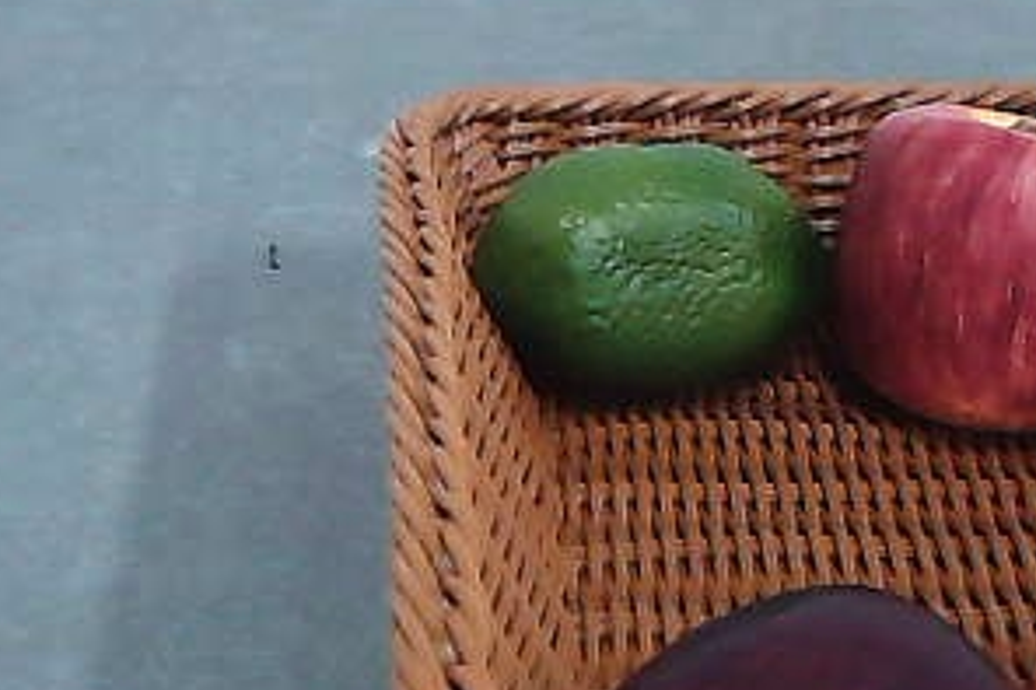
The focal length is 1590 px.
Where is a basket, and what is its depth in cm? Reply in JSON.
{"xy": [572, 541], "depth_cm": 33.4}
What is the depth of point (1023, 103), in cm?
40.5
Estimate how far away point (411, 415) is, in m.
0.28
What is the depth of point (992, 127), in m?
0.34
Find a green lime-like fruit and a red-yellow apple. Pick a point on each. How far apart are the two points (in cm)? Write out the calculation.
Green lime-like fruit: pixel (642, 271), depth ≈ 35.0 cm
Red-yellow apple: pixel (1006, 243), depth ≈ 33.0 cm
Offset in the image plane ≈ 7.3 cm
Depth offset = 35.0 - 33.0 = 2.0 cm
Straight-line distance = sqrt(offset in the image plane^2 + depth offset^2) = sqrt(7.3^2 + 2.0^2) = 7.6 cm
